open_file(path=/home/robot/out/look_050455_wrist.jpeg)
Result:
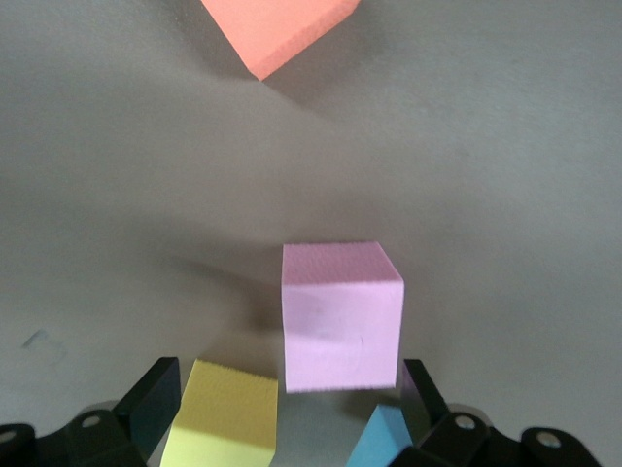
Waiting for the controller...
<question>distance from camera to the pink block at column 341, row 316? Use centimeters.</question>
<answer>18.6</answer>
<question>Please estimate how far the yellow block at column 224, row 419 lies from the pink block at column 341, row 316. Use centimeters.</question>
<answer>10.5</answer>
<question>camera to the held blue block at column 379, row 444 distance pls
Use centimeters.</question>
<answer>25.8</answer>
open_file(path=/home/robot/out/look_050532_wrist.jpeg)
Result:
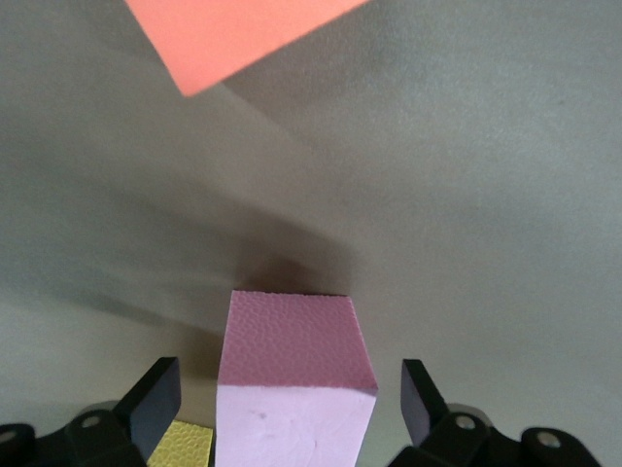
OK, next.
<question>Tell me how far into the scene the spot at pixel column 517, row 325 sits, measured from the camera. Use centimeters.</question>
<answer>21.3</answer>
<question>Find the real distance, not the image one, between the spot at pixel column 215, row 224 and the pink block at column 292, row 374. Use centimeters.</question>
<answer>7.2</answer>
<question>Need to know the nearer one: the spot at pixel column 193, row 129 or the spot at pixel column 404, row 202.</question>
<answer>spot at pixel column 193, row 129</answer>
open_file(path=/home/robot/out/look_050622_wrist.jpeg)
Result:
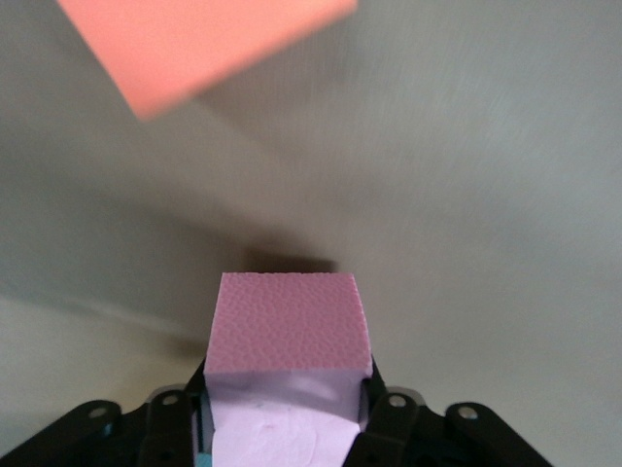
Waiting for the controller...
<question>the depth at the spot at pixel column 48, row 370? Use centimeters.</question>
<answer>19.5</answer>
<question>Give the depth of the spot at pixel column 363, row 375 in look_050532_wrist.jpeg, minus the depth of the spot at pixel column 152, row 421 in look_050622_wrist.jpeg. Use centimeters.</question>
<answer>4.3</answer>
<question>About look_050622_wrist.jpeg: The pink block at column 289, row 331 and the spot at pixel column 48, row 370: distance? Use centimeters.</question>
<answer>14.6</answer>
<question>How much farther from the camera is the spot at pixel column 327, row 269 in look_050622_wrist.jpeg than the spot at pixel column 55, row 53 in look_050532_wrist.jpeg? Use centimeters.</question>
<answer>5.6</answer>
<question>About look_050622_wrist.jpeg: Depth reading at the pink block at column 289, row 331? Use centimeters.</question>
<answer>13.8</answer>
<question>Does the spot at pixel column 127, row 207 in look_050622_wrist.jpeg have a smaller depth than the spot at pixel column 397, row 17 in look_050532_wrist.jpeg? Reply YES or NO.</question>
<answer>NO</answer>
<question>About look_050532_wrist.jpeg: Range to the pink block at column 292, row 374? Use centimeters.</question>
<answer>14.1</answer>
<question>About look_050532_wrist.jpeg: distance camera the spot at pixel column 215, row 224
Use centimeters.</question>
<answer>16.7</answer>
